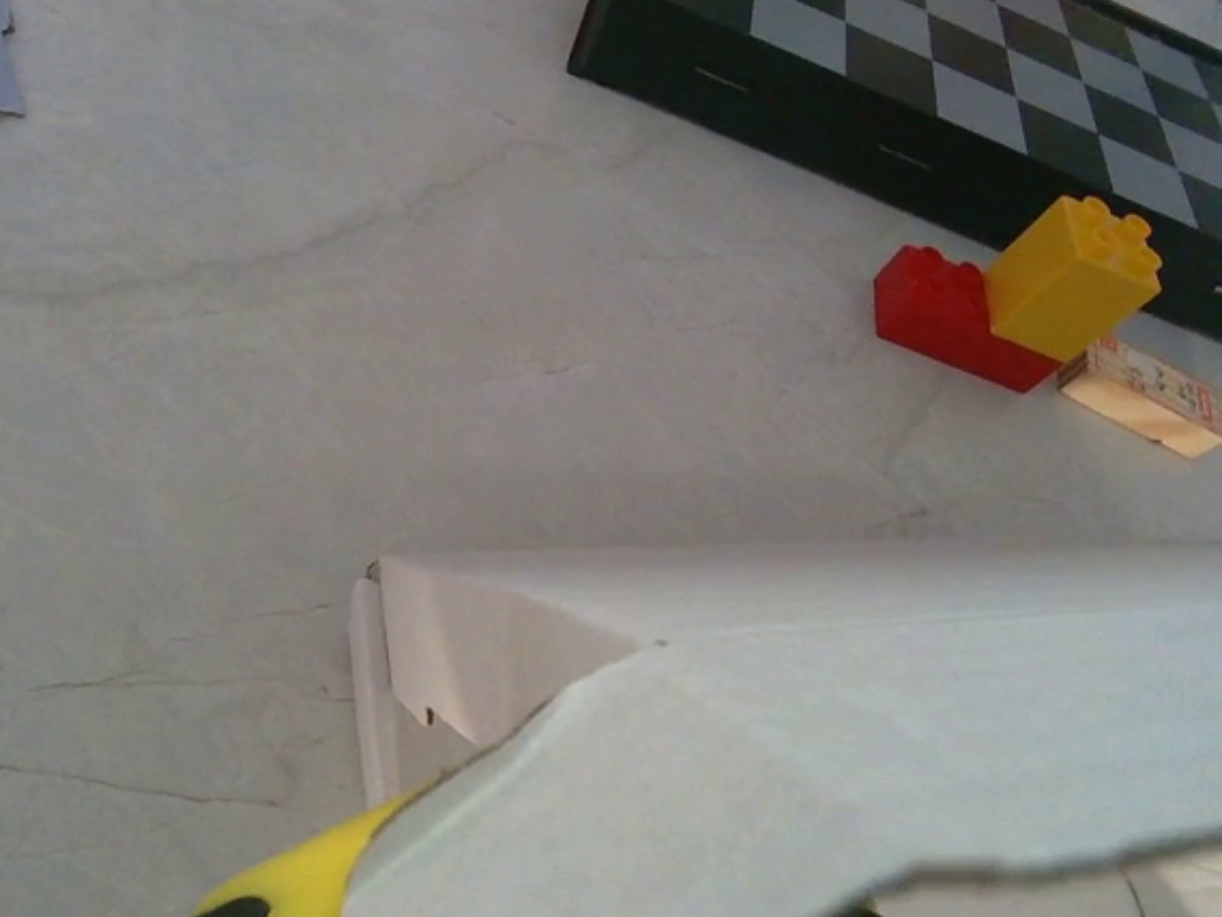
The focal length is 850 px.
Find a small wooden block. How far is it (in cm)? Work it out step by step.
Location: (1115, 379)
Endpoints: (1129, 429), (1162, 363)
Size in the image = √((1162 − 1129)² + (429 − 363)²) = 74 px
Actual size ≈ 2.9 cm
Distance = focal length × actual size / size in the image = 850 × 2.9 / 74 = 33.3 cm
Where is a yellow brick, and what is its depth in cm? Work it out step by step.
Location: (1077, 275)
Endpoints: (1027, 232), (1116, 325)
Size in the image = √((1116 − 1027)² + (325 − 232)²) = 129 px
Actual size ≈ 4.3 cm
Distance = focal length × actual size / size in the image = 850 × 4.3 / 129 = 28.3 cm
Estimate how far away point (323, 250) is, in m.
0.253
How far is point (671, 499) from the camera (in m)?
0.243
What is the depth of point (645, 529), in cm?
23.5
